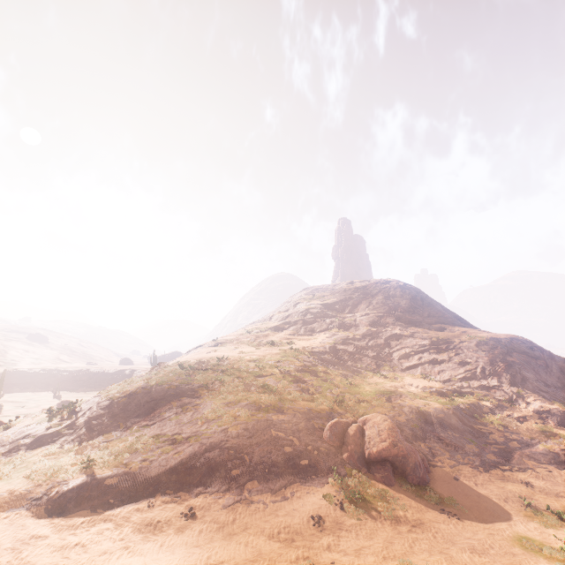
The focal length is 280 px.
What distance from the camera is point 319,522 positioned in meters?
11.9

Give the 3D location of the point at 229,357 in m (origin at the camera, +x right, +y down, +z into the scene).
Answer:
(-5.28, 7.46, 27.92)

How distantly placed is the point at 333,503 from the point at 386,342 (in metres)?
26.6

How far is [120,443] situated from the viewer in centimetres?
1616

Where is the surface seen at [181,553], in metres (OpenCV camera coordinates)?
(-3.65, 9.76, 10.19)

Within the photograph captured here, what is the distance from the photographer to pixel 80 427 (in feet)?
57.5

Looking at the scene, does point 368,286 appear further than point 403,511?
Yes

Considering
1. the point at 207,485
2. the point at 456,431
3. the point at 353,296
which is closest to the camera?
the point at 207,485

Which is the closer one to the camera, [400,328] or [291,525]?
[291,525]

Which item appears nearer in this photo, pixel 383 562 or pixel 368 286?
pixel 383 562

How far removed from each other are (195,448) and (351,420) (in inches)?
383

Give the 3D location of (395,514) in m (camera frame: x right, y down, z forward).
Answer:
(5.06, 10.34, 12.60)

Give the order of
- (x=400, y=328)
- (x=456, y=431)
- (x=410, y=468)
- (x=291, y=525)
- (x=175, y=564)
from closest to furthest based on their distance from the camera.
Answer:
(x=175, y=564) < (x=291, y=525) < (x=410, y=468) < (x=456, y=431) < (x=400, y=328)

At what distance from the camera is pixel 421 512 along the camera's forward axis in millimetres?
12836

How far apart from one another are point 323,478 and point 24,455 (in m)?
16.6

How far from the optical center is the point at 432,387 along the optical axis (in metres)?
26.5

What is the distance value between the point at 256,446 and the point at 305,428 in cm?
346

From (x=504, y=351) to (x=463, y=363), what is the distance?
6029 mm

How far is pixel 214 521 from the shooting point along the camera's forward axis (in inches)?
464

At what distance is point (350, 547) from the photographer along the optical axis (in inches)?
419

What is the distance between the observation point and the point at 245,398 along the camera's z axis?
64.6ft

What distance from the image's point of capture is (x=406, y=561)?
32.3ft

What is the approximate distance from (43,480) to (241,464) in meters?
9.31
